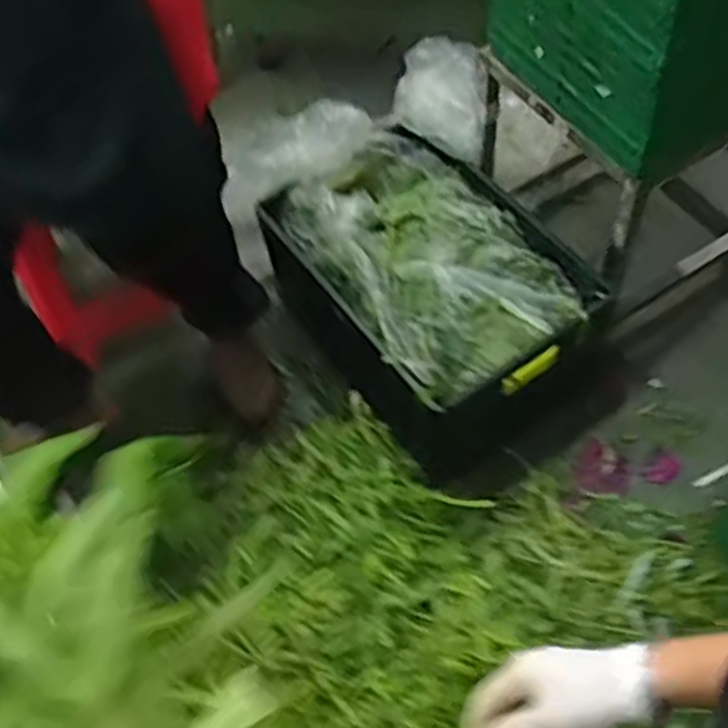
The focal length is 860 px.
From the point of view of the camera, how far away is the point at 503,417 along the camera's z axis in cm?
161.1

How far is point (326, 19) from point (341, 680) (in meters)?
1.576

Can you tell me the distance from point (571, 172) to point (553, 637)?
1.027 meters

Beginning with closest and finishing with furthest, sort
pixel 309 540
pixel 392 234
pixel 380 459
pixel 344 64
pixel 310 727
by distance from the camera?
pixel 310 727 < pixel 309 540 < pixel 380 459 < pixel 392 234 < pixel 344 64

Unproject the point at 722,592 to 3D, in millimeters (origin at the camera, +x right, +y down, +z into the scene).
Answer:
(595, 381, 1418)

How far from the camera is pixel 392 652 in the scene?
109.5 centimetres

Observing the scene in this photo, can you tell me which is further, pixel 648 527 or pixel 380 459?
pixel 648 527

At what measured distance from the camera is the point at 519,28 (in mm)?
1369

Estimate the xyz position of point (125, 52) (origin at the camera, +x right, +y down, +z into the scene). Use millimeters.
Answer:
(-259, -337, 936)

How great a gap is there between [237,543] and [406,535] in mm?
231

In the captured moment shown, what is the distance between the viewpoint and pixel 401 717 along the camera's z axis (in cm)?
106.0

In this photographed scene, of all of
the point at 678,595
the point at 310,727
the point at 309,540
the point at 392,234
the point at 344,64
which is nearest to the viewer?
the point at 310,727

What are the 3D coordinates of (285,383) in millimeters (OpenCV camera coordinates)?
(-153, 39, 1682)

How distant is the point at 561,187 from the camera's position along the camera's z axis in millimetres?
1988

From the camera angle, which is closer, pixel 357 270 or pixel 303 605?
pixel 303 605

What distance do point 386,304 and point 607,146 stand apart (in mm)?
430

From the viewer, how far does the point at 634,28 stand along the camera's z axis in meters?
1.130

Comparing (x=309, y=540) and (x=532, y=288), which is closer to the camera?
(x=309, y=540)

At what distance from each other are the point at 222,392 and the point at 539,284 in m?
0.641

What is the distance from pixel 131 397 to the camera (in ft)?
5.642

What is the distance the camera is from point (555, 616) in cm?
142.9

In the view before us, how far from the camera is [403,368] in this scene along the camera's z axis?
1.413 metres

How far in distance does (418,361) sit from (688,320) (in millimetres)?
612
